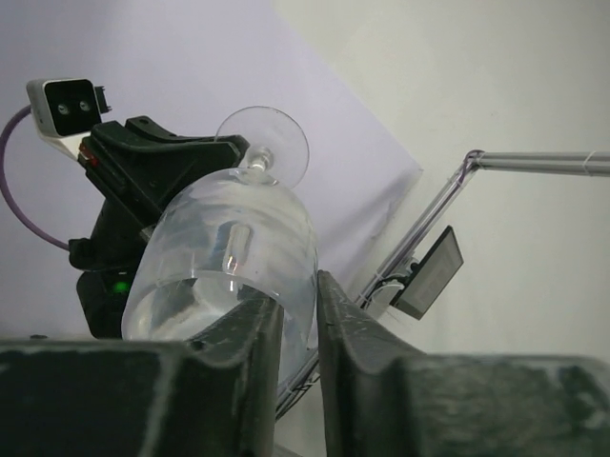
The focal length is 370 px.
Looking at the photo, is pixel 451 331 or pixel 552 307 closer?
pixel 451 331

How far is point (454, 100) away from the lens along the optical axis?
3.321 feet

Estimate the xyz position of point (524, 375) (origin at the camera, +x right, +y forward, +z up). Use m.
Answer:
(0.019, 0.032, -0.013)

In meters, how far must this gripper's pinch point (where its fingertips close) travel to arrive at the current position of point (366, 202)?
0.85

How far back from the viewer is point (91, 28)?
706 mm

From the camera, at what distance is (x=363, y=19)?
89.8 centimetres

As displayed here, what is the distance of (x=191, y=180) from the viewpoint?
271mm

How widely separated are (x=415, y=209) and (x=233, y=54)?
24.13 inches

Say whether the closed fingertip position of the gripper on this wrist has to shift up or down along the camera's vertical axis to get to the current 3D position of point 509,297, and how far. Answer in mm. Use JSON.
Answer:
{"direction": "down", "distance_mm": 199}

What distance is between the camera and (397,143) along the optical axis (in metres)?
0.97

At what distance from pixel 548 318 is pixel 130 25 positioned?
4.888ft

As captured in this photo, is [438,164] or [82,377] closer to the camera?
[82,377]

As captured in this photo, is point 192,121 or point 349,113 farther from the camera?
point 349,113

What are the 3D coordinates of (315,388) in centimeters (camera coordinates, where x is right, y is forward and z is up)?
(3.0, 100.3, -42.6)

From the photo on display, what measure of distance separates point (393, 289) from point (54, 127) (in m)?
0.78

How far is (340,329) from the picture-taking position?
8.7 cm

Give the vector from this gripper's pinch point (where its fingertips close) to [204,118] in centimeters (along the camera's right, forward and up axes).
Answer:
(-21.5, 65.0, 26.1)

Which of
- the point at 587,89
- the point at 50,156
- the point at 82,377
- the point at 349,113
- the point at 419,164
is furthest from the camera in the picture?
the point at 587,89

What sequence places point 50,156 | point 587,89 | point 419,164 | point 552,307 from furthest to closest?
point 552,307
point 587,89
point 419,164
point 50,156

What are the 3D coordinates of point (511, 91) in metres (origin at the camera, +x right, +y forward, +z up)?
(0.594, 1.058, 0.399)

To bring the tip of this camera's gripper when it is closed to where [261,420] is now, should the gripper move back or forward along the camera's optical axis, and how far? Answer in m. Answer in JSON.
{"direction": "back", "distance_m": 0.055}

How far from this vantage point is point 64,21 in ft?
2.27

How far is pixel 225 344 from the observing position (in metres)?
0.08

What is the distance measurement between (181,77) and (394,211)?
61.4cm

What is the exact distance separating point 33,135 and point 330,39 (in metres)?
0.67

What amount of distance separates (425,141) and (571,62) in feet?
1.75

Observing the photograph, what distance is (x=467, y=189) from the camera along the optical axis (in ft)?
3.54
